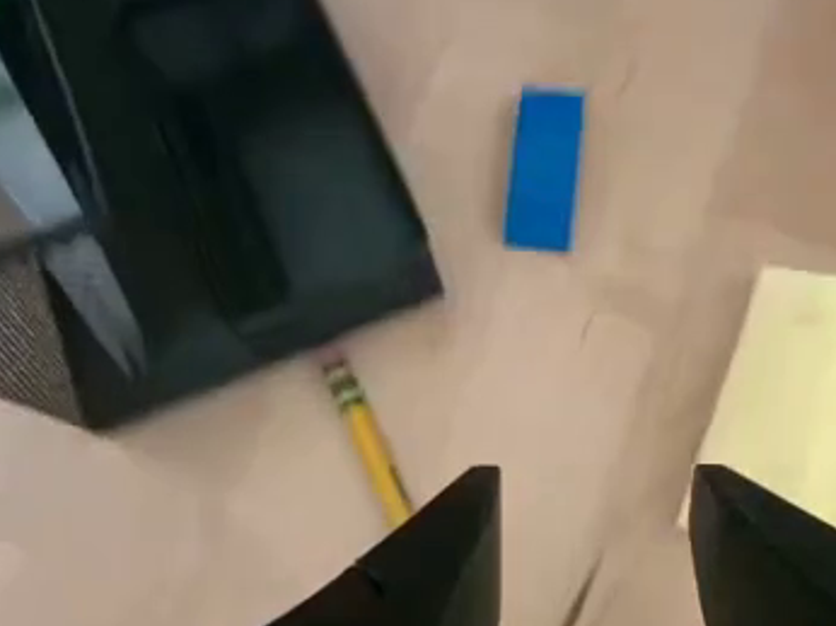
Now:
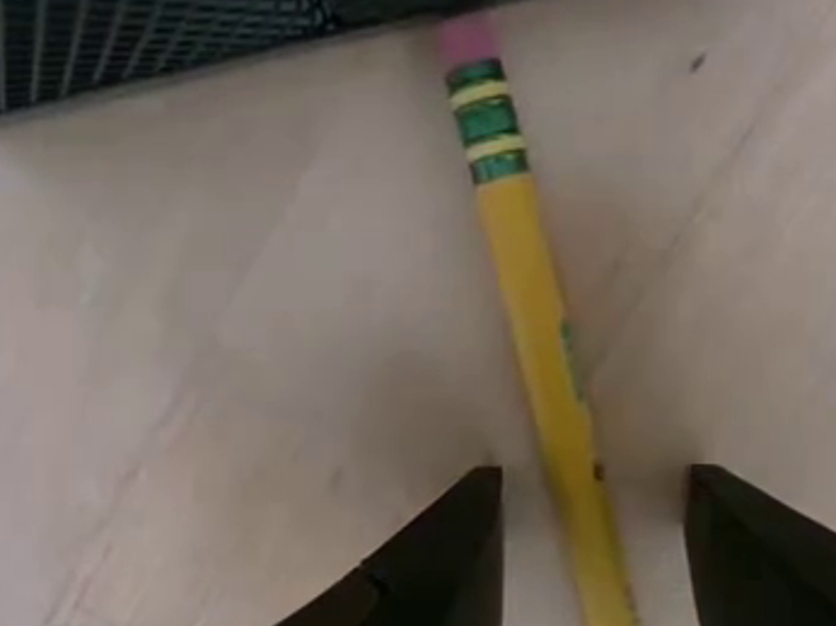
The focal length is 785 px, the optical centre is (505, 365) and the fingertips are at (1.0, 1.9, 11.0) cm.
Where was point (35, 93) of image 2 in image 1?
[135, 407]
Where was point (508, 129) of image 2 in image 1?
[354, 386]
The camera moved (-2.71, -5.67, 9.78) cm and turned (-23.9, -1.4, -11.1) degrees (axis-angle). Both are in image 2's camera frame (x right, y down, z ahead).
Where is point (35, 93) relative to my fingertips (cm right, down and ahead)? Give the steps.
Match in image 1: (135, 407)
Lens distortion: small
Without the rotation = (135, 407) rotated by (23.9, 1.4, 11.1) degrees = (159, -9)
Parallax in x = 159 - 35 = 124 px
Pixels from centre = 159 - 505 = -346 px
Depth = (focal length * move right - pixels from centre * move ahead) / parallax = (785 * (-2.71) - (-346) * 9.78) / 124 = (-2127.35 - (-3383.88)) / 124 = 1256.53 / 124 = 10.1 cm
Right of the camera = (x - centre x) * depth / focal length = (35 - 505) * 10.1 / 785 = -6.0 cm
Down from the camera = (y - centre y) * depth / focal length = (93 - 365) * 10.1 / 785 = -3.5 cm
Offset = (right, down, depth) - fingertips = (-6.0, -3.5, 10.1) - (1.0, 1.9, 11.0) = (-7.0, -5.4, -0.9) cm
Would closing now pinch that exact spot? no
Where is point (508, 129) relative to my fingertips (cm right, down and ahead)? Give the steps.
Match in image 1: (354, 386)
Lens distortion: small
Without the rotation = (354, 386) rotated by (23.9, 1.4, 11.1) degrees = (394, 13)
Parallax in y = 13 - 129 = -116 px
Pixels from centre = 13 - 365 = -352 px
Depth = (focal length * move down - pixels from centre * move ahead) / parallax = (785 * (-5.67) - (-352) * 9.78) / (-116) = (-4450.95 - (-3442.56)) / (-116) = -1008.39 / (-116) = 8.7 cm
Right of the camera = (x - centre x) * depth / focal length = (508 - 505) * 8.7 / 785 = 0.0 cm
Down from the camera = (y - centre y) * depth / focal length = (129 - 365) * 8.7 / 785 = -2.6 cm
Offset = (right, down, depth) - fingertips = (0.0, -2.6, 8.7) - (1.0, 1.9, 11.0) = (-1.0, -4.5, -2.3) cm
Would closing now pinch that exact spot? no
